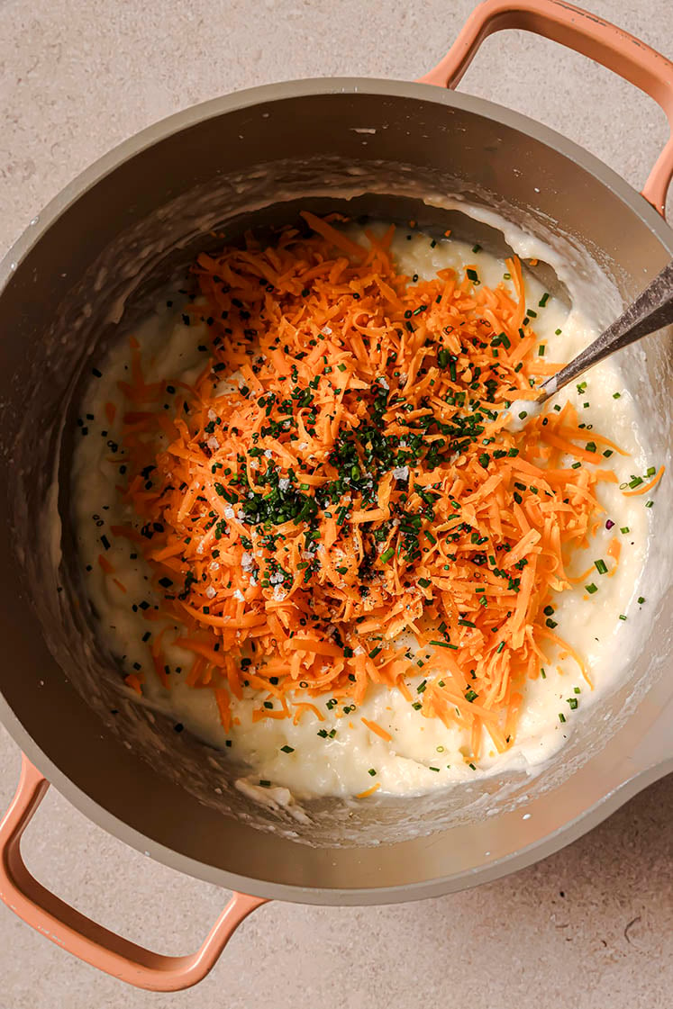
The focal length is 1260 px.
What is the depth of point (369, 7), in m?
0.493
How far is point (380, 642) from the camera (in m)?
0.457
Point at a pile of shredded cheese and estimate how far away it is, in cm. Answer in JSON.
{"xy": [356, 483], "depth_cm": 44.3}
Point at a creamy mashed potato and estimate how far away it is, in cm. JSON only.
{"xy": [408, 730], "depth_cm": 46.1}
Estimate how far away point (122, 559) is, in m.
0.474
